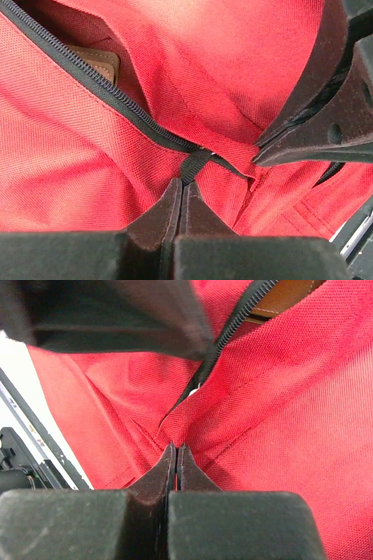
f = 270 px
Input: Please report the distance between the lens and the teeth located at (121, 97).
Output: 13.3 cm
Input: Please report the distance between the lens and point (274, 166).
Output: 18.1 cm
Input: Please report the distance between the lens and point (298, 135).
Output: 12.1 cm
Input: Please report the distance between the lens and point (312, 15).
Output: 17.4 cm
